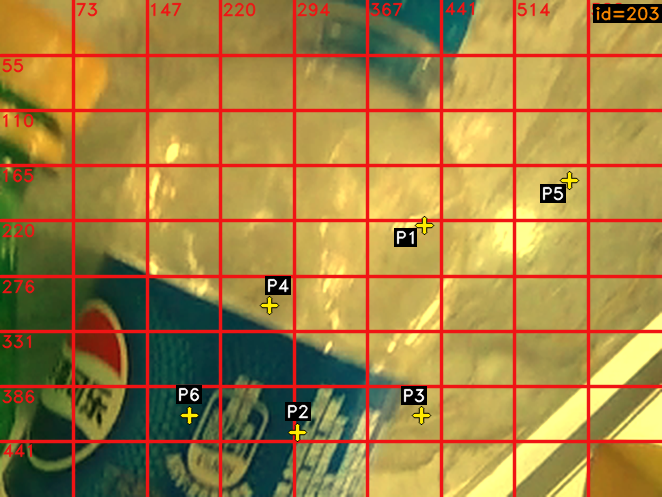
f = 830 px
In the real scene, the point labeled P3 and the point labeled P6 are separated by 3.6 inches, point to point.
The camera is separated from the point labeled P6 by 4.7 inches.
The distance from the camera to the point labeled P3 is 7.8 inches.
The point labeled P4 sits 4.8 inches from the camera.
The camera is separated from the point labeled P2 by 4.8 inches.
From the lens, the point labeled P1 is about 5.3 inches away.
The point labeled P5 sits 8.2 inches from the camera.
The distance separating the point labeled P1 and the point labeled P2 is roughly 1.5 inches.
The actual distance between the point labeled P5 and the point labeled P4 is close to 4.4 inches.
